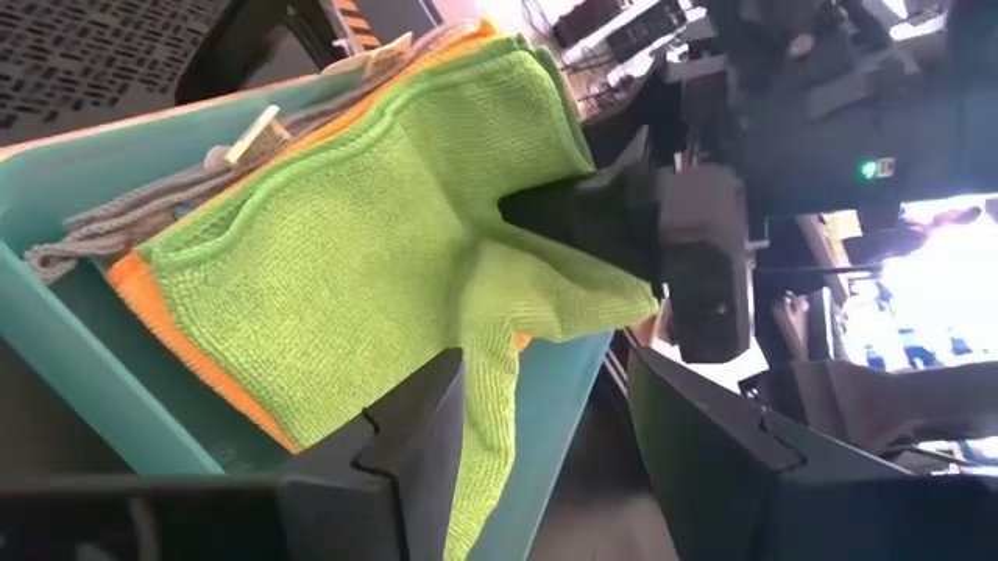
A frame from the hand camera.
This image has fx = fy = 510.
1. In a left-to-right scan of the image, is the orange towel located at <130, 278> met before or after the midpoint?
Before
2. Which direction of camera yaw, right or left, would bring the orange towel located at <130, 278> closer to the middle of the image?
Left
